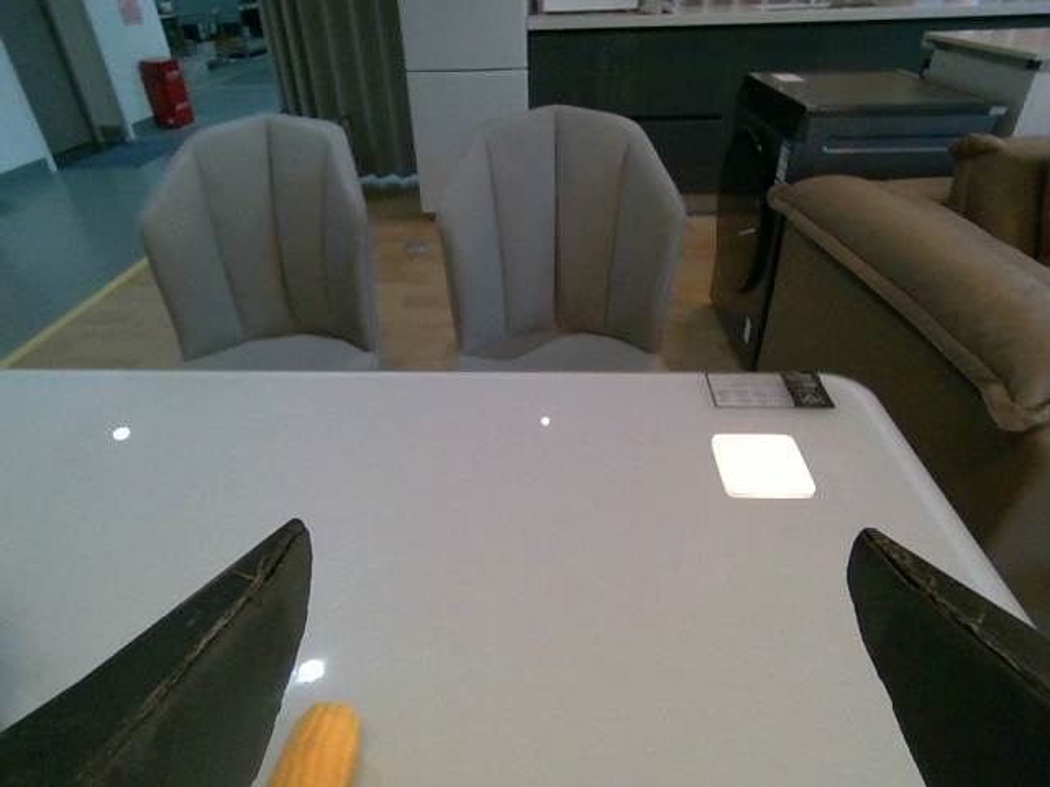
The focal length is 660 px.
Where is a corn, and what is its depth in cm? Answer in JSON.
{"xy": [315, 746], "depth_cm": 37.9}
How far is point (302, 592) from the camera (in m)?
0.10
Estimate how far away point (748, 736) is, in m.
0.43
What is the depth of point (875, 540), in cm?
9.5
